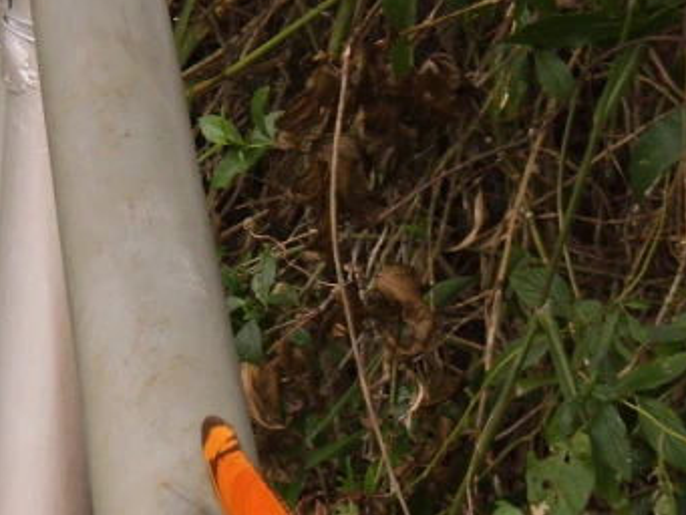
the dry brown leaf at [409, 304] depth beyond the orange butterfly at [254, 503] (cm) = 57
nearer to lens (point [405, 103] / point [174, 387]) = point [174, 387]
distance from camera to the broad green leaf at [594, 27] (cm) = 113
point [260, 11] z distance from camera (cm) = 148
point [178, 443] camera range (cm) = 61
